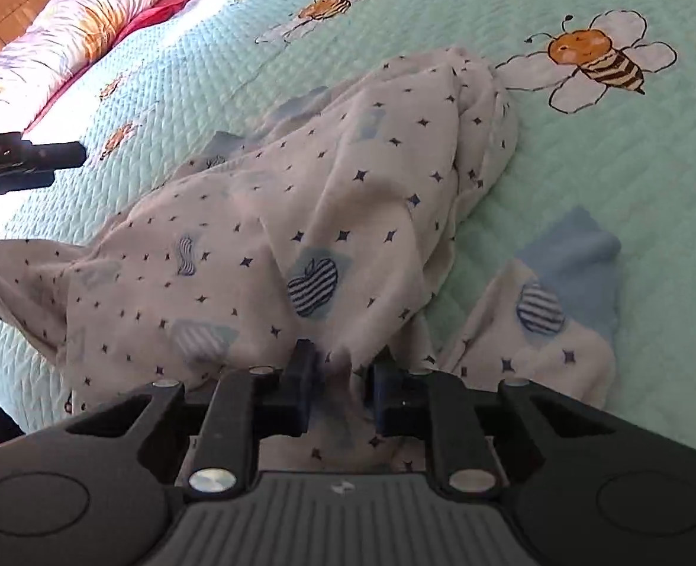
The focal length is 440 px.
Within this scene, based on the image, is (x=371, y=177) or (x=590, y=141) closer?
(x=371, y=177)

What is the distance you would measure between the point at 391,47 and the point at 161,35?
2.974 feet

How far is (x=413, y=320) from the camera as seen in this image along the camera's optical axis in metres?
0.143

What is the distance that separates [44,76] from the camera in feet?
2.918

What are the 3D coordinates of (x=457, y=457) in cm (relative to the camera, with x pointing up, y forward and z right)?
(-2.7, 6.4, 1.7)

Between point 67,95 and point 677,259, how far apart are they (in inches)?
51.79

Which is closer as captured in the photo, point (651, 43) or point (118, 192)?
point (651, 43)

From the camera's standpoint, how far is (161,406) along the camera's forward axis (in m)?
0.077

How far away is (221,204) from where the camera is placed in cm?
18.3

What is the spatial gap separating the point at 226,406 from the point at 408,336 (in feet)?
0.242

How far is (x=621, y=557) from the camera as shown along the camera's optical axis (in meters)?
0.038

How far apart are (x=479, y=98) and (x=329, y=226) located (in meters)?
0.119

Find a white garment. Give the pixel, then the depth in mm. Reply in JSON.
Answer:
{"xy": [344, 193], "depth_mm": 150}

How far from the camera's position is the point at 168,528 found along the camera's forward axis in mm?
47

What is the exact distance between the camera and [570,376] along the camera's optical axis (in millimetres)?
124

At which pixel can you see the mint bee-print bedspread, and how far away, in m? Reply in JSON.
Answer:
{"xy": [640, 169], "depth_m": 0.171}

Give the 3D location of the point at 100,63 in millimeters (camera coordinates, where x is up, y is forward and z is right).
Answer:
(619, 1014, -722)

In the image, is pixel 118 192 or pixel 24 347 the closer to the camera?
pixel 24 347

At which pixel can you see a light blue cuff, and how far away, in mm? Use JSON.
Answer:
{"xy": [575, 258], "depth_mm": 149}

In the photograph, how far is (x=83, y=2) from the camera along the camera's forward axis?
0.935 metres
